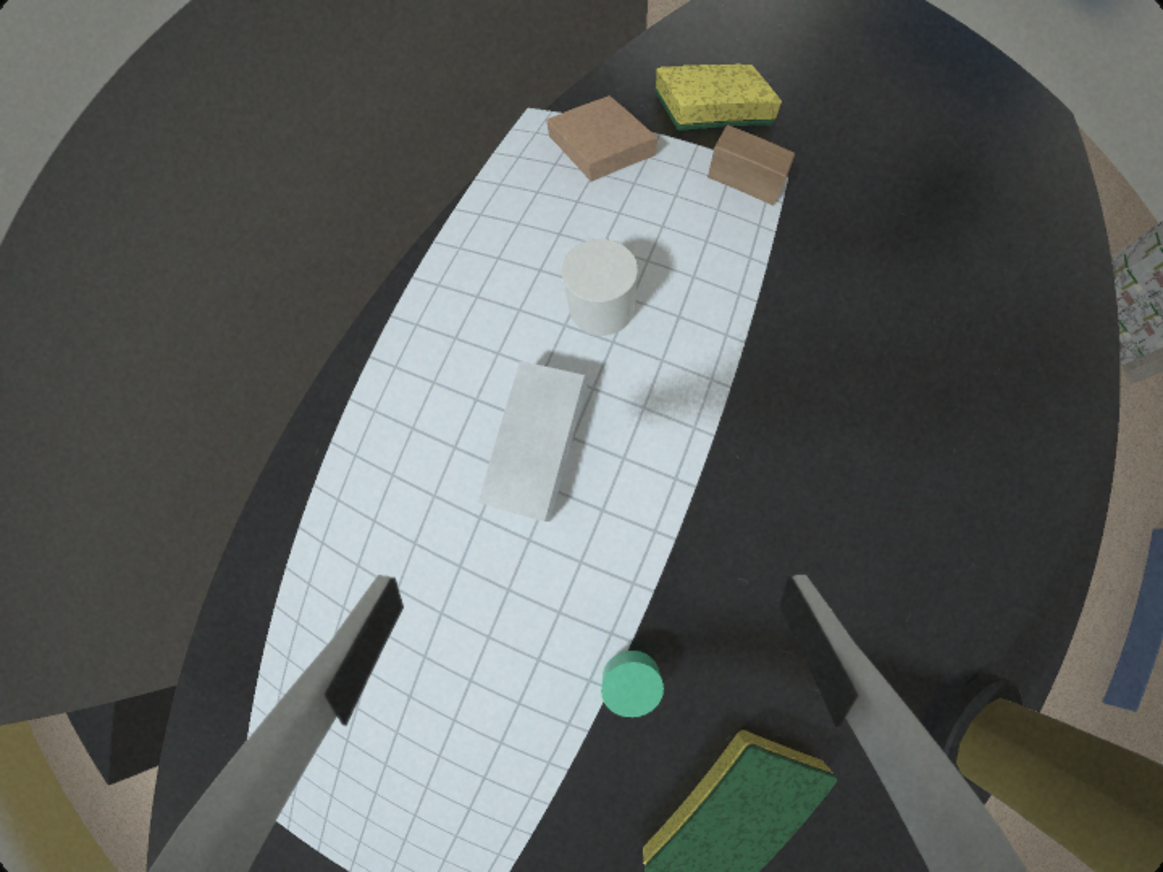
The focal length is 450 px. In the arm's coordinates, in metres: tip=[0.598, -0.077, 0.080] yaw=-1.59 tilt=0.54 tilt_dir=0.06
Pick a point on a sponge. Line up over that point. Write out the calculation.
Sponge: at (740, 809)
Spot straight below the gripper: (602, 560)
Offset right in the image ≈ 0.081 m
Offset up in the image ≈ -0.152 m
Image right, in the arm's axes = (cos(yaw), sin(yaw)) = (cos(-1.59), sin(-1.59)) = (-0.019, -1.000)
Image up, in the arm's axes = (-sin(yaw), cos(yaw)) = (1.000, -0.019)
Move = offset right × image right + offset up × image up = 0.081 × (-0.019, -1.000) + (-0.152) × (1.000, -0.019) = (-0.154, -0.078) m
New position = tip + move = (0.598, -0.077) + (-0.154, -0.078) = (0.444, -0.155) m
Length of the move = √((-0.154)² + (-0.078)²) = 0.173 m
Already lined up (within 0.02 m)? 0.173 ≥ 0.02, so no
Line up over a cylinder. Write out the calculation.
Cylinder: at (632, 683)
Spot straight below the gripper: (602, 560)
Offset right in the image ≈ 0.016 m
Offset up in the image ≈ -0.065 m
Image right, in the arm's axes = (cos(yaw), sin(yaw)) = (cos(-1.59), sin(-1.59)) = (-0.019, -1.000)
Image up, in the arm's axes = (-sin(yaw), cos(yaw)) = (1.000, -0.019)
Move = offset right × image right + offset up × image up = 0.016 × (-0.019, -1.000) + (-0.065) × (1.000, -0.019) = (-0.065, -0.015) m
New position = tip + move = (0.598, -0.077) + (-0.065, -0.015) = (0.533, -0.092) m
Length of the move = √((-0.065)² + (-0.015)²) = 0.067 m
Already lined up (within 0.02 m)? 0.067 ≥ 0.02, so no
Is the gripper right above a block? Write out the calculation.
Block: at (533, 441)
Spot straight below the gripper: (602, 560)
Offset right in the image ≈ -0.035 m
Offset up in the image ≈ 0.063 m
Image right, in the arm's axes = (cos(yaw), sin(yaw)) = (cos(-1.59), sin(-1.59)) = (-0.019, -1.000)
Image up, in the arm's axes = (-sin(yaw), cos(yaw)) = (1.000, -0.019)
Move = offset right × image right + offset up × image up = -0.035 × (-0.019, -1.000) + 0.063 × (1.000, -0.019) = (0.064, 0.034) m
New position = tip + move = (0.598, -0.077) + (0.064, 0.034) = (0.662, -0.043) m
Length of the move = √(0.064² + 0.034²) = 0.072 m
Lined up (within 0.02 m)? 0.072 ≥ 0.02, so no
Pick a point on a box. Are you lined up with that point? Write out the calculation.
Box: at (601, 138)
Spot straight below the gripper: (602, 560)
Offset right in the image ≈ 0.005 m
Offset up in the image ≈ 0.286 m
Image right, in the arm's axes = (cos(yaw), sin(yaw)) = (cos(-1.59), sin(-1.59)) = (-0.019, -1.000)
Image up, in the arm's axes = (-sin(yaw), cos(yaw)) = (1.000, -0.019)
Move = offset right × image right + offset up × image up = 0.005 × (-0.019, -1.000) + 0.286 × (1.000, -0.019) = (0.286, -0.010) m
New position = tip + move = (0.598, -0.077) + (0.286, -0.010) = (0.884, -0.087) m
Length of the move = √(0.286² + (-0.010)²) = 0.286 m
Lined up (within 0.02 m)? 0.286 ≥ 0.02, so no
